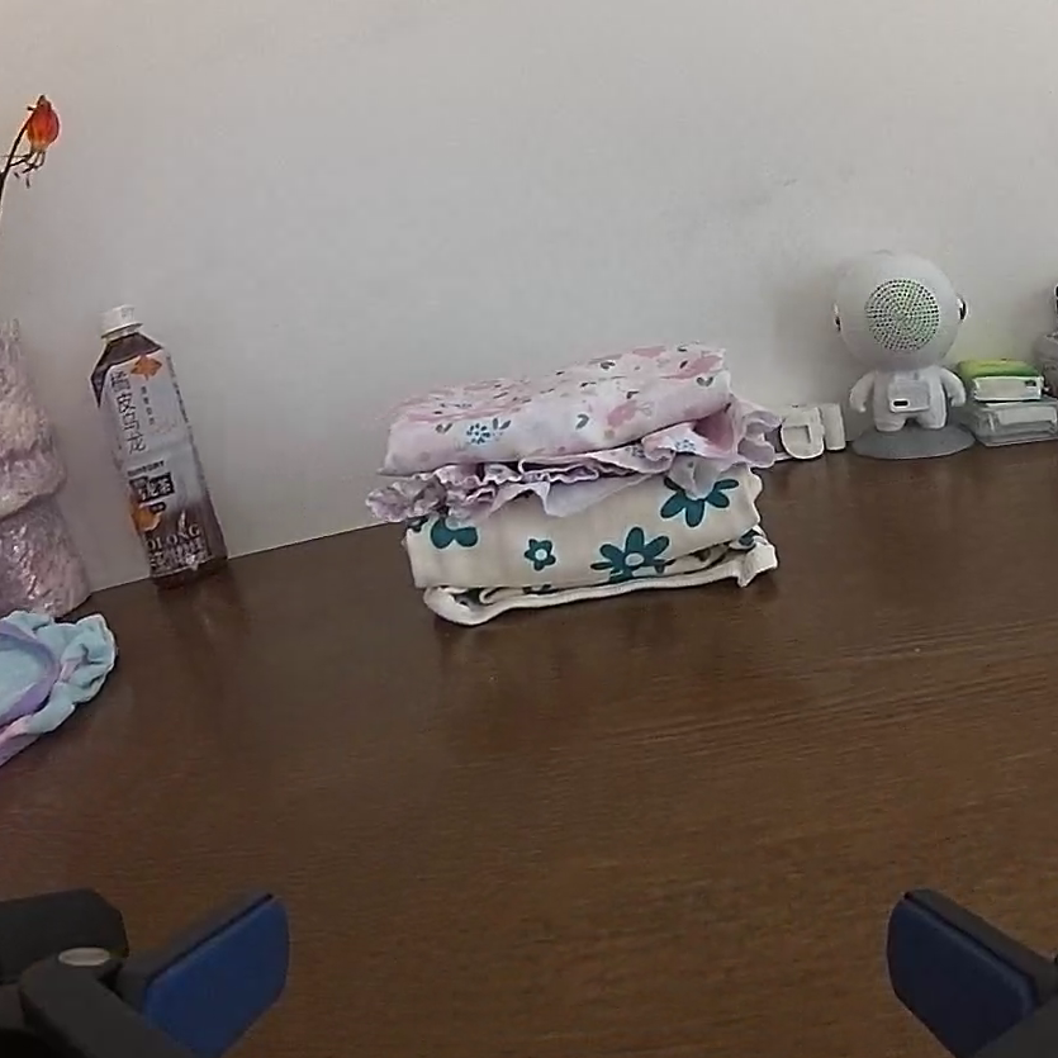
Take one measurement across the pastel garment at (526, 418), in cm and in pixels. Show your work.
Physical size ≈ 15.8 cm
Edges: (388, 447), (728, 377)
Size in the image = √((728 − 388)² + (447 − 377)²) = 347 px
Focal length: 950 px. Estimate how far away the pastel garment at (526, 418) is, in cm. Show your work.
Distance from the camera = focal length × physical size ÷ size in the image = 950 × 15.8 ÷ 347 = 43.3 cm
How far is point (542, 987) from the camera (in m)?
0.222
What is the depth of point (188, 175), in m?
0.581
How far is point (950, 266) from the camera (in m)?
0.579
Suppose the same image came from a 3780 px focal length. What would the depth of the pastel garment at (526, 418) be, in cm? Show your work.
Distance from the camera = focal length × physical size ÷ size in the image = 3780 × 15.8 ÷ 347 = 172.1 cm
